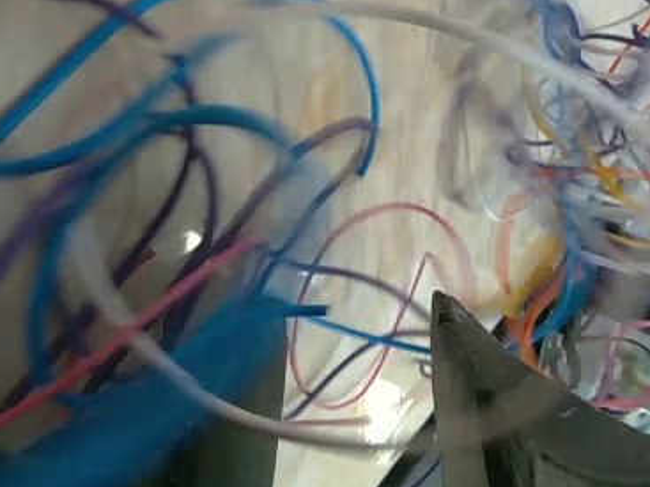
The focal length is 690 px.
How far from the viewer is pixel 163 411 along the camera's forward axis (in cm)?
8.6

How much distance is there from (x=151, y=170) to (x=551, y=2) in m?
0.198

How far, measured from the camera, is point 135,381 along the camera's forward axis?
4.92 inches

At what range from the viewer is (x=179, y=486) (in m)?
0.067

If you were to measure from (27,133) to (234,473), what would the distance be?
2.07 inches

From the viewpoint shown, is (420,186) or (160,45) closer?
(160,45)

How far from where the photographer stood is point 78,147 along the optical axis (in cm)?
9.9

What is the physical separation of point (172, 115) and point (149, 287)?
0.100ft

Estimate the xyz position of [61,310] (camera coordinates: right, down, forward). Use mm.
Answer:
(-40, 10, 107)

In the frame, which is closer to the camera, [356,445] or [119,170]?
[119,170]

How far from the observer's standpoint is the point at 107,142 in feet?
0.338

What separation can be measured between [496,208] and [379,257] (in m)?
0.099

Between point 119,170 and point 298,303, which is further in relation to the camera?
point 298,303

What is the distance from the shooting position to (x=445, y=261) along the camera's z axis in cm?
25.3

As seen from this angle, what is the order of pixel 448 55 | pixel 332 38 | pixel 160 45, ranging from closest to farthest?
pixel 160 45
pixel 332 38
pixel 448 55

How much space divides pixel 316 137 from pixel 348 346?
0.076m

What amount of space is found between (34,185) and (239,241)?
51mm

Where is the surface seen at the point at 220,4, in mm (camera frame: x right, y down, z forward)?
(-17, -39, 112)

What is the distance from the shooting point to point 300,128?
0.144 m

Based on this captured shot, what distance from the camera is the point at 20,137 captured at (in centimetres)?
9.1

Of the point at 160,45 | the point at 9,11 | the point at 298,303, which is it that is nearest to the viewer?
the point at 9,11

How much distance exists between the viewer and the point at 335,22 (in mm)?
141

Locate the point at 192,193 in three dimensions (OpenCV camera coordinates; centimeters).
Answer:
(-2.3, -0.9, 12.3)
